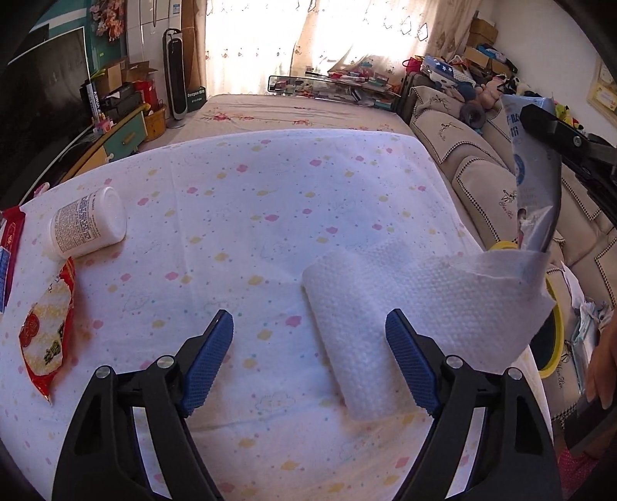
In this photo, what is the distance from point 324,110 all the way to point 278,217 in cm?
186.9

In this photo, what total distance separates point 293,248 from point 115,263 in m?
0.144

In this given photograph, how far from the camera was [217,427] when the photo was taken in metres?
0.098

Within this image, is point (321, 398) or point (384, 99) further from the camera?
point (384, 99)

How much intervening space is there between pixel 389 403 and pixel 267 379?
0.070 metres

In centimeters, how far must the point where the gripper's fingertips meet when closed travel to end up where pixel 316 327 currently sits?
1.6

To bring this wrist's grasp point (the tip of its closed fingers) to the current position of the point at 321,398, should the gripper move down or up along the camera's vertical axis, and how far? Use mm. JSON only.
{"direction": "down", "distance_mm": 47}

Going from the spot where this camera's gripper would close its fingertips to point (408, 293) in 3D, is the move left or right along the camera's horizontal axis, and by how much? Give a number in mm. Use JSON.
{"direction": "right", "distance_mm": 71}

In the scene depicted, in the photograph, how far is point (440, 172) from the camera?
51.49 inches

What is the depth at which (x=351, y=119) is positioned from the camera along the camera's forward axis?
1618mm

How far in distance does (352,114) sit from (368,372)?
6.662 feet

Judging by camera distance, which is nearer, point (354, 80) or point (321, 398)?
point (321, 398)

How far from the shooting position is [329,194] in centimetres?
20.7

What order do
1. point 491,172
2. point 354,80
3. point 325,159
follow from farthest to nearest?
point 354,80, point 491,172, point 325,159

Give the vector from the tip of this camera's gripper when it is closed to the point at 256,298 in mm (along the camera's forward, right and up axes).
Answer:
(16, -31, 6)

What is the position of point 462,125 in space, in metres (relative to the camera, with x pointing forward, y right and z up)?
(1.248, 1.125, 0.923)

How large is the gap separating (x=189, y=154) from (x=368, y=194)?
6.94 inches

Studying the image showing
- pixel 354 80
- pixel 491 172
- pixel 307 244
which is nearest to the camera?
pixel 307 244

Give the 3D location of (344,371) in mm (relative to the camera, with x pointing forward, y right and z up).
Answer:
(119, 21, -65)

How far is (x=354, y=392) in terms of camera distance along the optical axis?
112mm

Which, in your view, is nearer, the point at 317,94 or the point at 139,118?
the point at 139,118

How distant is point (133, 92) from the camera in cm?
112.2

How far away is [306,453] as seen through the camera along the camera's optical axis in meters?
0.096

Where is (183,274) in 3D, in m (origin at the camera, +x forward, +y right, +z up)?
(0.148, -0.084, -0.015)

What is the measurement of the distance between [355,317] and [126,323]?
151mm

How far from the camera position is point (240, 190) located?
0.644 ft

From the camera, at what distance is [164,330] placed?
0.407 ft
